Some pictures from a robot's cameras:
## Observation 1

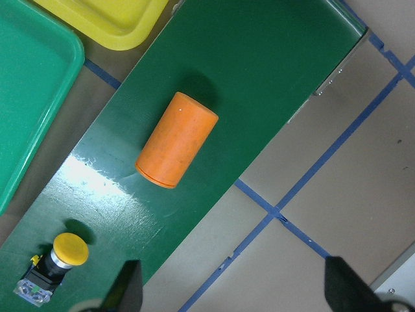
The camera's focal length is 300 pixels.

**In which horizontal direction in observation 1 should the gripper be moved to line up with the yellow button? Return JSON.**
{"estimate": "left"}

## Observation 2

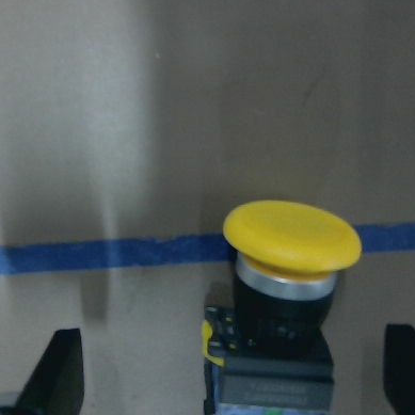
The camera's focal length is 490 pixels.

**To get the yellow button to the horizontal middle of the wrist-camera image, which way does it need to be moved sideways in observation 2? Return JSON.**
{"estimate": "left"}

